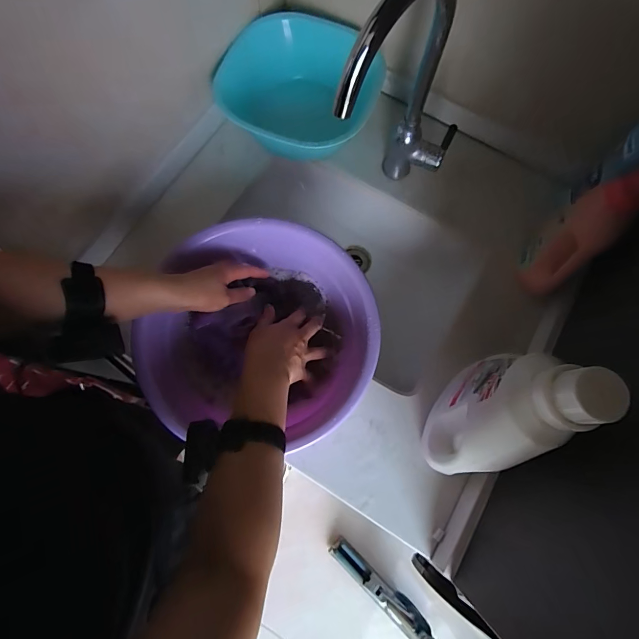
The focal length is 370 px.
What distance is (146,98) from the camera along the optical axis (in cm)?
57.0

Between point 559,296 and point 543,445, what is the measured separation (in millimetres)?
280

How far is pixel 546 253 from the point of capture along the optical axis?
1.854 feet

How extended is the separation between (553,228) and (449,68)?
0.362 metres

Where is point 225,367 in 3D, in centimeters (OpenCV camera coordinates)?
(-14.0, 7.1, 55.8)

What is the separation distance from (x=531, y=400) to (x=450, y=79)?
2.013 ft

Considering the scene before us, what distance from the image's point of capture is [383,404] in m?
0.582

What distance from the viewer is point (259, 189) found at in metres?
0.794

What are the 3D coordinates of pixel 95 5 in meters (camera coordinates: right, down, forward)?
(-0.270, -0.379, 0.449)

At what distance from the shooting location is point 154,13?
1.671 ft

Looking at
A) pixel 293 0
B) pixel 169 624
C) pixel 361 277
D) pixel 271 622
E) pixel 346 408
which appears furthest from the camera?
pixel 271 622

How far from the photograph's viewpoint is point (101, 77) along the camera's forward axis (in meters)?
0.500

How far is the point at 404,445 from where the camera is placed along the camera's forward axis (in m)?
0.565

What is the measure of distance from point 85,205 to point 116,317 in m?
0.247

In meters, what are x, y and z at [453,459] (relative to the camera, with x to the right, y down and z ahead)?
(0.164, 0.171, 0.454)

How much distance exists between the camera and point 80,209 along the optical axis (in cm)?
55.3

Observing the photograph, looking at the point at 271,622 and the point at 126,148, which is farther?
the point at 271,622

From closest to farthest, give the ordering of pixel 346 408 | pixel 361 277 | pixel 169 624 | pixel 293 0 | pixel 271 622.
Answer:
pixel 169 624
pixel 346 408
pixel 361 277
pixel 293 0
pixel 271 622

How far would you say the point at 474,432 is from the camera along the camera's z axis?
419 mm

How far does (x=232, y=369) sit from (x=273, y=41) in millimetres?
612

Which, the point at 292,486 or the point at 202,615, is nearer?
the point at 202,615

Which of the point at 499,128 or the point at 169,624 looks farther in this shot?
the point at 499,128

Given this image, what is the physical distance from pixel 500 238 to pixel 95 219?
726 millimetres
